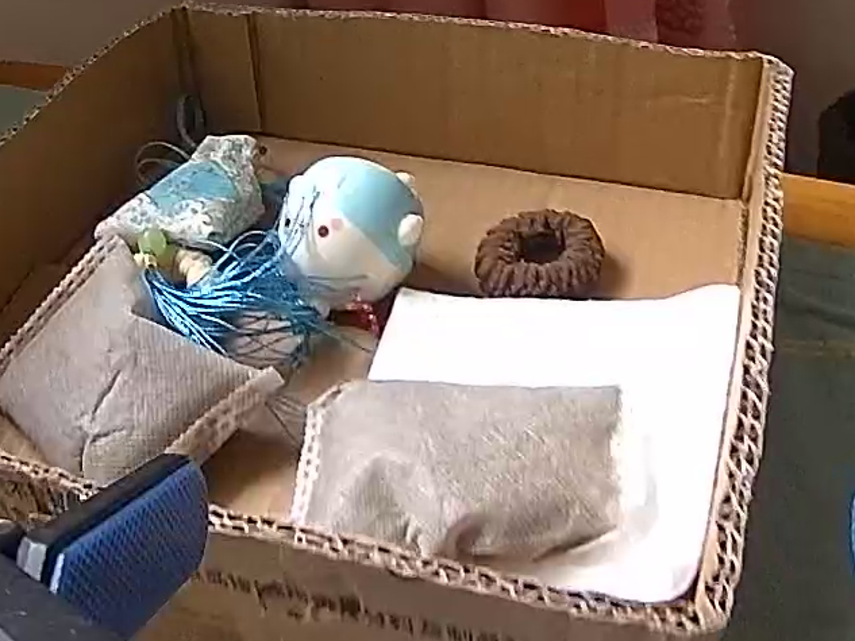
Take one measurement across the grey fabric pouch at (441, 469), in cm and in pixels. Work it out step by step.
Actual size ~ 8.3 cm
Edges: (298, 466), (617, 474)
Size in the image = sqrt((617 - 298)**2 + (474 - 466)**2) = 319 px
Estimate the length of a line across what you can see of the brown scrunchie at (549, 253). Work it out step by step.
Actual size ~ 4.2 cm
Edges: (476, 253), (604, 253)
Size in the image = 604 - 476 = 128 px
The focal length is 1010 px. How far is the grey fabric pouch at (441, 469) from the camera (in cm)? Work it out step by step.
Distance = focal length * actual size / size in the image = 1010 * 8.3 / 319 = 26.3 cm
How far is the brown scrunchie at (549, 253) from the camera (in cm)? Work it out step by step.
Distance = focal length * actual size / size in the image = 1010 * 4.2 / 128 = 33.1 cm
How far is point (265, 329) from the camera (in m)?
0.287
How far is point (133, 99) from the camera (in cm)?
37.4
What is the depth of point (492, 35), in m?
0.374
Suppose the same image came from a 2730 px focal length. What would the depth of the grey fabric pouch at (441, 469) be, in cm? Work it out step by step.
Distance = focal length * actual size / size in the image = 2730 * 8.3 / 319 = 71.0 cm
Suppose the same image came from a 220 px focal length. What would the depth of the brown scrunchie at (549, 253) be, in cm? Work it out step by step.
Distance = focal length * actual size / size in the image = 220 * 4.2 / 128 = 7.2 cm
